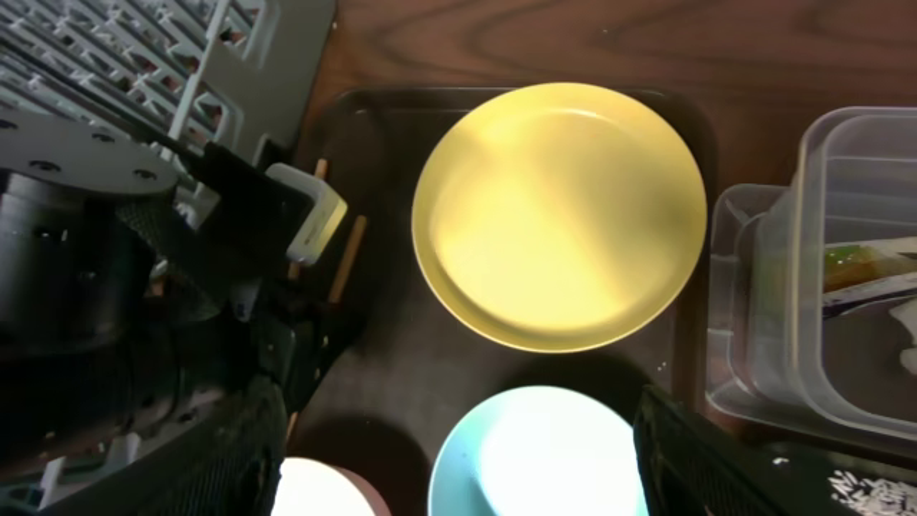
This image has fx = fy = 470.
Q: the plate at column 558, row 215 broader than 24 cm
Return a boolean.
A: false
Q: The plate at column 558, row 215 or the blue bowl at column 552, row 459, which one's closer?
A: blue bowl
